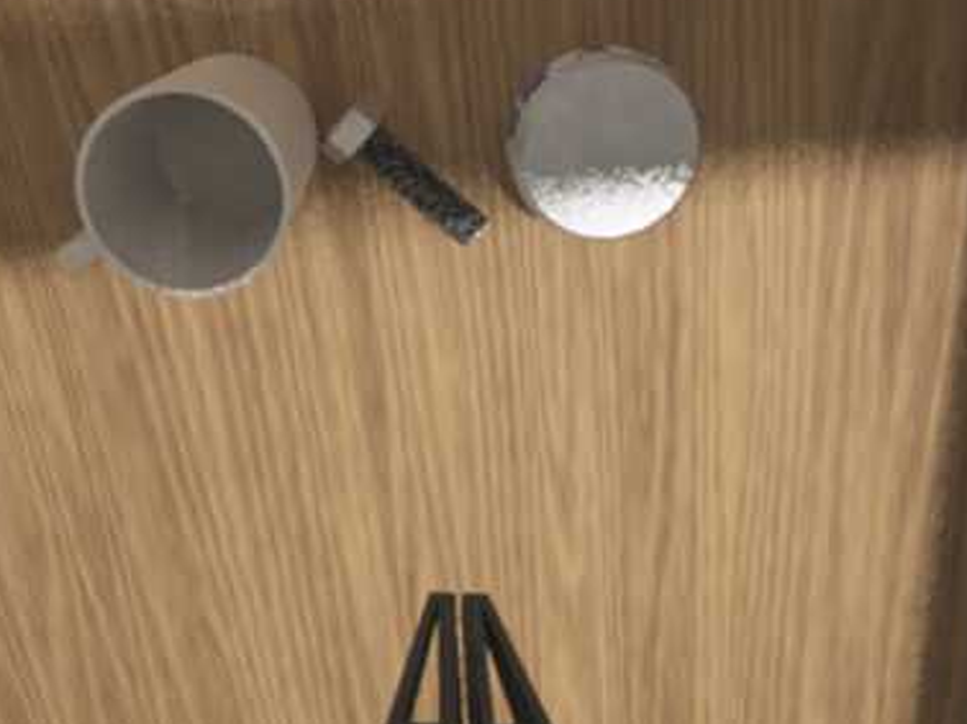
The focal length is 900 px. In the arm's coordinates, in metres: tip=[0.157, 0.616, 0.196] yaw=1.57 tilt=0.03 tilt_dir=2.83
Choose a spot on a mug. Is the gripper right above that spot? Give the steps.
Mug: at (193, 178)
Going straight down, the gripper lands at: (422, 184)
Gap right in the picture ≈ -0.112 m
Gap up in the picture ≈ -0.003 m
Picture right, in the arm's axes = (cos(yaw), sin(yaw)) = (cos(1.57), sin(1.57)) = (0.001, 1.000)
Picture up, in the arm's axes = (-sin(yaw), cos(yaw)) = (-1.000, 0.001)
Move = gap right × picture right + gap up × picture up = -0.112 × (0.001, 1.000) + (-0.003) × (-1.000, 0.001) = (0.003, -0.112) m
Goal = tip + move = (0.157, 0.616) + (0.003, -0.112) = (0.160, 0.504) m
Distance to move = √(0.003² + (-0.112)²) = 0.112 m
Lined up (within 0.02 m)? 0.112 ≥ 0.02, so no
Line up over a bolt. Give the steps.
Bolt: at (401, 168)
Going straight down, the gripper lands at: (422, 184)
Gap right in the picture ≈ -0.010 m
Gap up in the picture ≈ 0.008 m
Picture right, in the arm's axes = (cos(yaw), sin(yaw)) = (cos(1.57), sin(1.57)) = (0.001, 1.000)
Picture up, in the arm's axes = (-sin(yaw), cos(yaw)) = (-1.000, 0.001)
Move = gap right × picture right + gap up × picture up = -0.010 × (0.001, 1.000) + 0.008 × (-1.000, 0.001) = (-0.008, -0.010) m
Goal = tip + move = (0.157, 0.616) + (-0.008, -0.010) = (0.149, 0.606) m
Distance to move = √((-0.008)² + (-0.010)²) = 0.013 m
Lined up already (within 0.02 m)? 0.013 < 0.02, so yes
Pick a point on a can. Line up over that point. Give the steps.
Can: at (606, 142)
Going straight down, the gripper lands at: (422, 184)
Gap right in the picture ≈ 0.080 m
Gap up in the picture ≈ 0.023 m
Picture right, in the arm's axes = (cos(yaw), sin(yaw)) = (cos(1.57), sin(1.57)) = (0.001, 1.000)
Picture up, in the arm's axes = (-sin(yaw), cos(yaw)) = (-1.000, 0.001)
Move = gap right × picture right + gap up × picture up = 0.080 × (0.001, 1.000) + 0.023 × (-1.000, 0.001) = (-0.023, 0.080) m
Goal = tip + move = (0.157, 0.616) + (-0.023, 0.080) = (0.134, 0.696) m
Distance to move = √((-0.023)² + 0.080²) = 0.083 m
Lined up already (within 0.02 m)? 0.083 ≥ 0.02, so no
